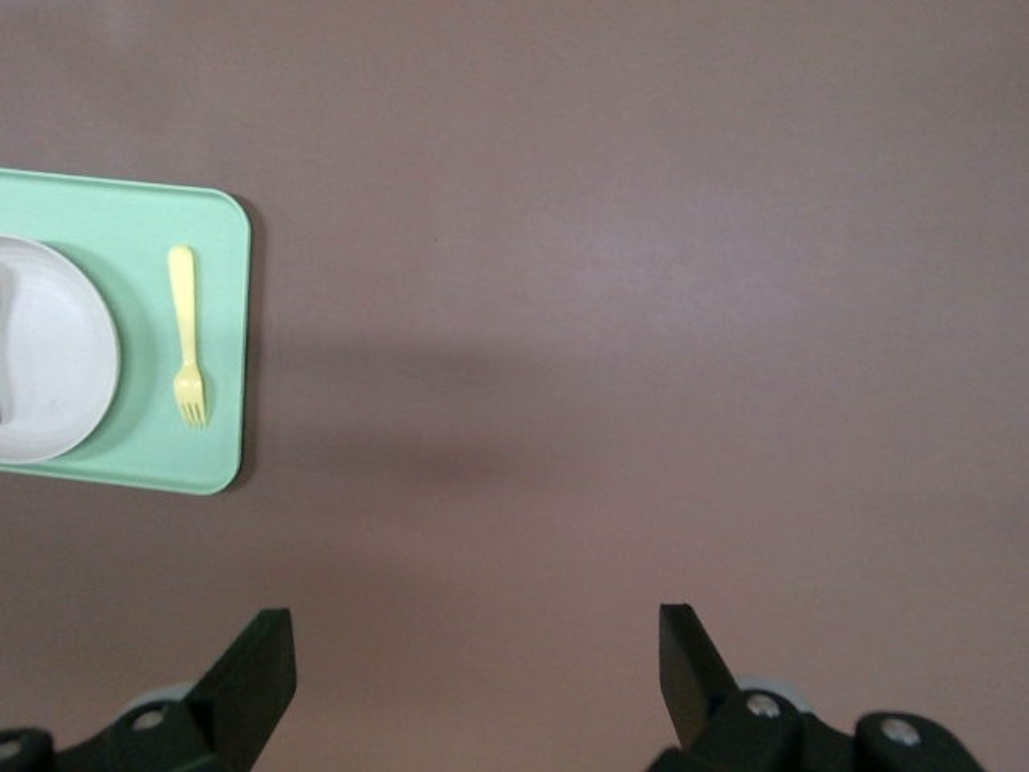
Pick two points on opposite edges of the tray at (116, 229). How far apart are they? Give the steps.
Physical span ≈ 26.7 cm
Opposite edges: (112, 482), (127, 182)
Span in the image = sqrt((127 - 112)^2 + (482 - 182)^2) = 300 px
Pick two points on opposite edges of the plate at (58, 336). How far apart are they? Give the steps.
Physical span ≈ 17.9 cm
Opposite edges: (59, 253), (59, 454)
Span in the image = 454 - 253 = 201 px
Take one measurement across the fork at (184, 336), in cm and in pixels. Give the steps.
Physical span ≈ 15.8 cm
Opposite edges: (178, 245), (191, 426)
Span in the image = sqrt((191 - 178)^2 + (426 - 245)^2) = 181 px
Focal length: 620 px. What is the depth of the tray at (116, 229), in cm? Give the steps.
Depth = focal length * physical span / span in the image = 620 * 26.7 / 300 = 55.2 cm
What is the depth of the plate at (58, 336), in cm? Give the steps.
Depth = focal length * physical span / span in the image = 620 * 17.9 / 201 = 55.2 cm
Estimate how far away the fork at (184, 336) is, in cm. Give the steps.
Depth = focal length * physical span / span in the image = 620 * 15.8 / 181 = 54.1 cm
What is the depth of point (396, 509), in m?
0.554
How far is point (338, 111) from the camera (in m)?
0.512
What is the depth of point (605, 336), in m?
0.522
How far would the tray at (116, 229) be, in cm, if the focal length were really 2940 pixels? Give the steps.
Depth = focal length * physical span / span in the image = 2940 * 26.7 / 300 = 261.7 cm
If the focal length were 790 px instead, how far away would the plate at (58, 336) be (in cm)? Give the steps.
Depth = focal length * physical span / span in the image = 790 * 17.9 / 201 = 70.4 cm
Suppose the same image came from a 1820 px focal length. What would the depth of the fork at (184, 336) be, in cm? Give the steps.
Depth = focal length * physical span / span in the image = 1820 * 15.8 / 181 = 158.9 cm
